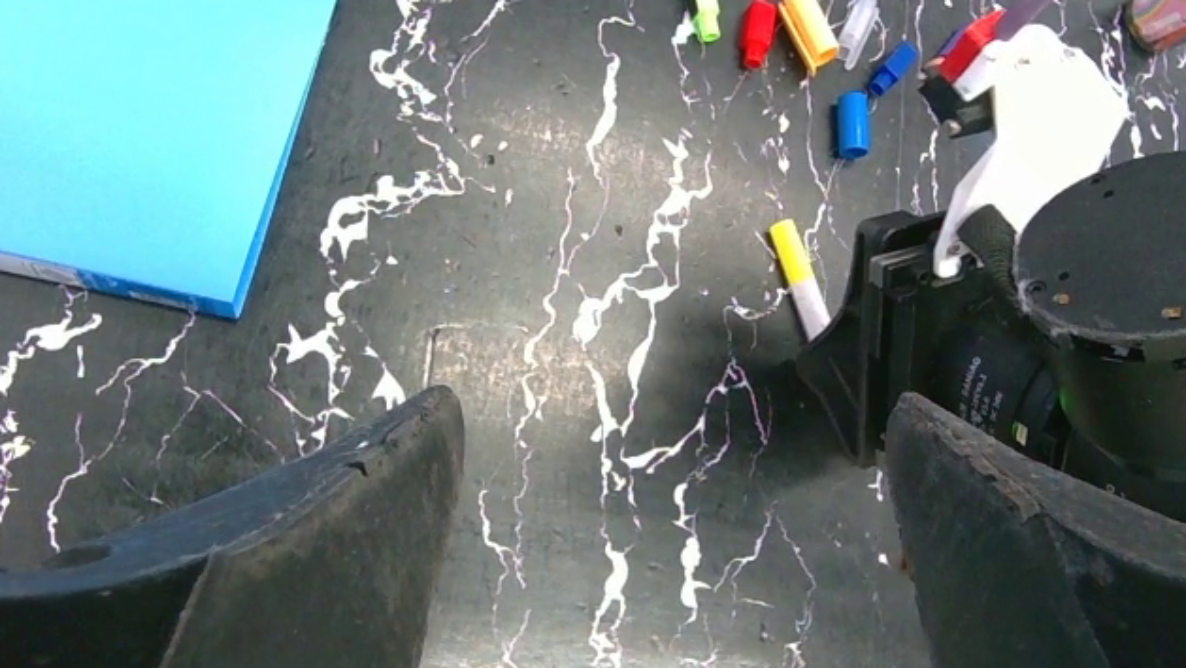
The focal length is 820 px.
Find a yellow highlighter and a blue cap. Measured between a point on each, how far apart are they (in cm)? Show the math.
Yellow highlighter: pixel (785, 234), depth ≈ 39.5 cm
Blue cap: pixel (851, 102), depth ≈ 41.7 cm
Difference in the image plane ≈ 7.9 cm
Depth difference = 41.7 - 39.5 = 2.2 cm
Distance = √(difference in the image plane² + depth difference²) = √(7.9² + 2.2²) = 8.2 cm
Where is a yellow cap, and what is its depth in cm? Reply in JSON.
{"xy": [802, 12], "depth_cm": 41.0}
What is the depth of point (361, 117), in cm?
33.9
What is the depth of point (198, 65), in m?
0.31
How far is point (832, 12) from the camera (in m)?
0.44
